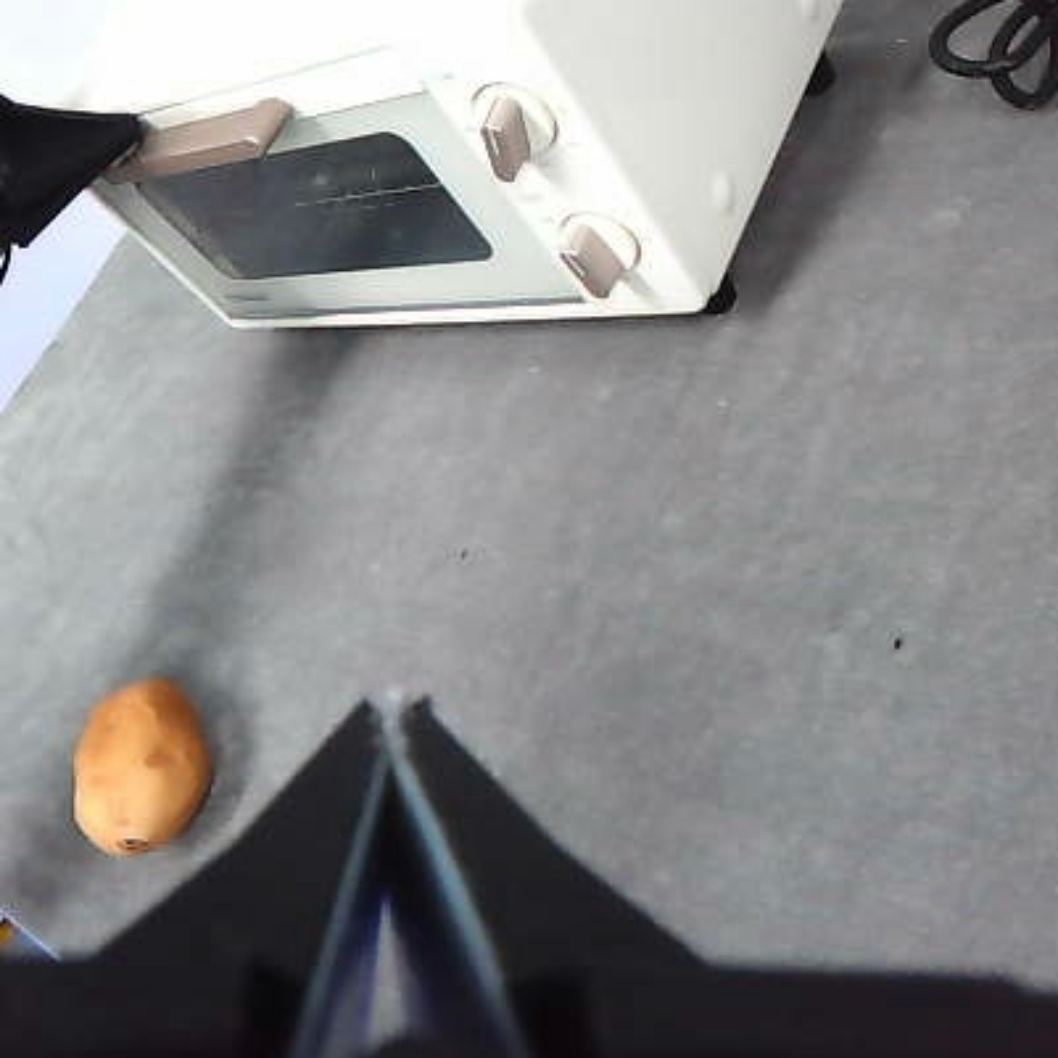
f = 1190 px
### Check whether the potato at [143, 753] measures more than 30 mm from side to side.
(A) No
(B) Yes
B

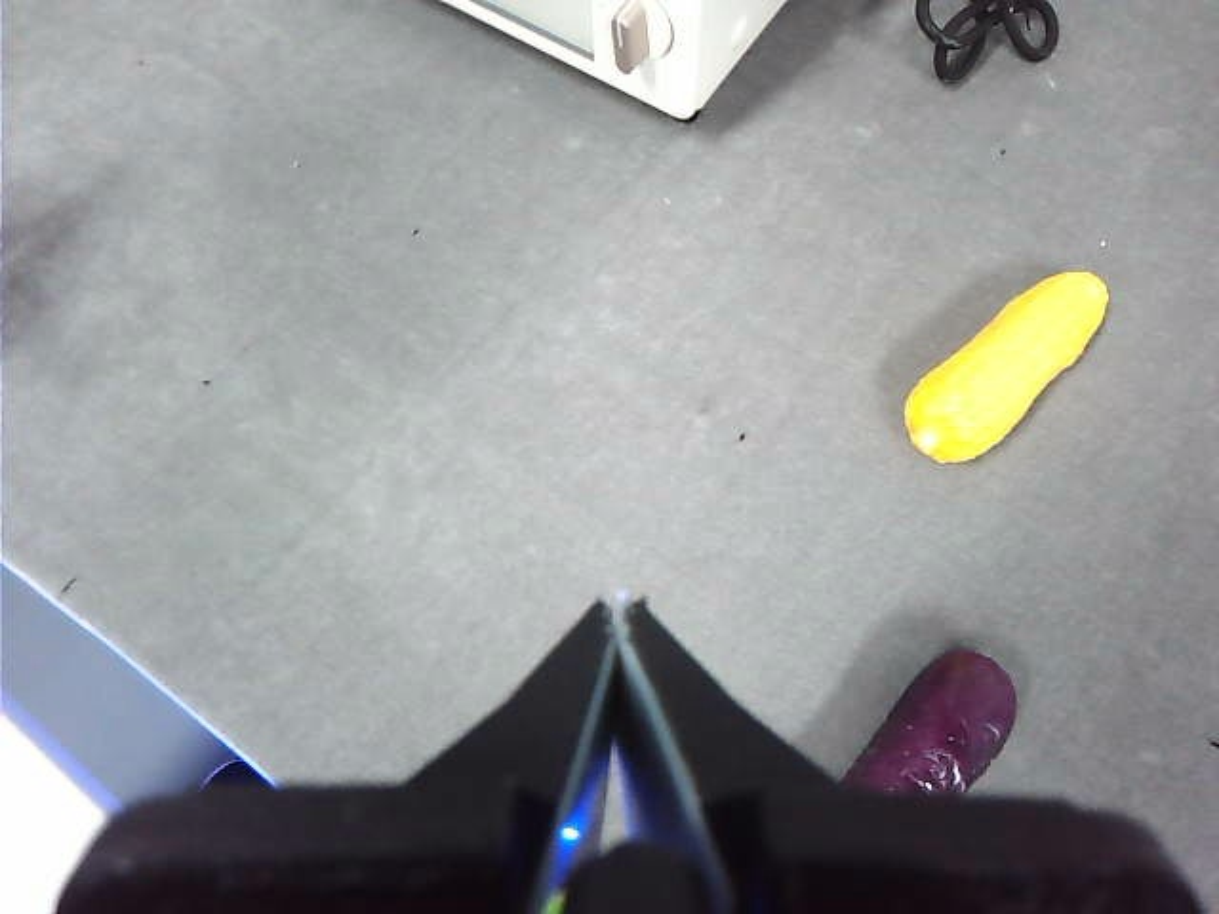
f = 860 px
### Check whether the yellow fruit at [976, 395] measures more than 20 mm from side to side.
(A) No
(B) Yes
B

